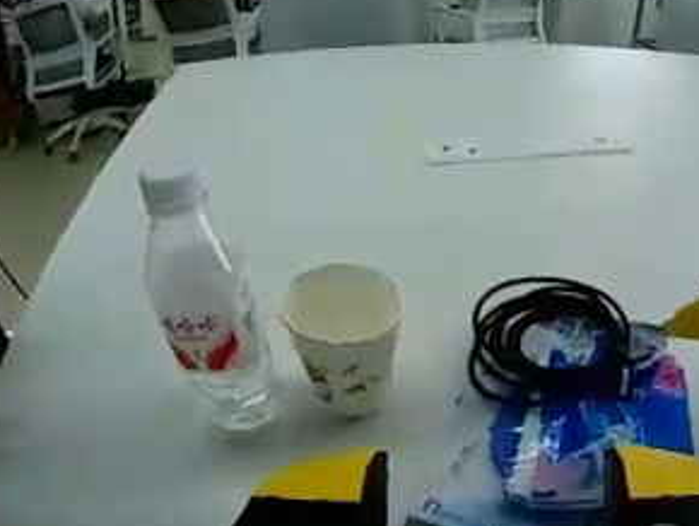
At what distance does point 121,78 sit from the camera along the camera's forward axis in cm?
308.8

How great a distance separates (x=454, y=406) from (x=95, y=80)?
9.482 feet

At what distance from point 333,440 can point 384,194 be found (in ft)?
0.992

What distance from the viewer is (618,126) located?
671 millimetres

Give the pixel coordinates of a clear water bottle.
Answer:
[201,307]

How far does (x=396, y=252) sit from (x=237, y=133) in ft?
1.197

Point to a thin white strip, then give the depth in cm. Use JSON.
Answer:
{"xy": [524, 153], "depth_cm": 60.0}

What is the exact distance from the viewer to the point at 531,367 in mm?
302

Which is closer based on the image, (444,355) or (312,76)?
(444,355)

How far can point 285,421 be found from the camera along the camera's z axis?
321 mm

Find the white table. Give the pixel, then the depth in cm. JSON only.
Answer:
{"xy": [435, 199], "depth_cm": 52.6}

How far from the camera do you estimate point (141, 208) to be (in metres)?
0.558

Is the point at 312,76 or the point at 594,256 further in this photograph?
the point at 312,76

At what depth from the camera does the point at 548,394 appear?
0.945 ft

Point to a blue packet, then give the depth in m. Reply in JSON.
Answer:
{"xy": [543, 464], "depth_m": 0.245}

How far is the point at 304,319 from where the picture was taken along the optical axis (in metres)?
0.307

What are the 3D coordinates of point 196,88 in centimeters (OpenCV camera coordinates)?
(-31.1, -32.1, 91.4)

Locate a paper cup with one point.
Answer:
(345, 341)

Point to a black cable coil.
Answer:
(545, 341)

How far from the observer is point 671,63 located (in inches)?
40.00

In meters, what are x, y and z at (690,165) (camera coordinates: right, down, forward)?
(0.450, -0.131, 0.561)

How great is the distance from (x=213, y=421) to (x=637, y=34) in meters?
3.570

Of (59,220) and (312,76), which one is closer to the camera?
(312,76)
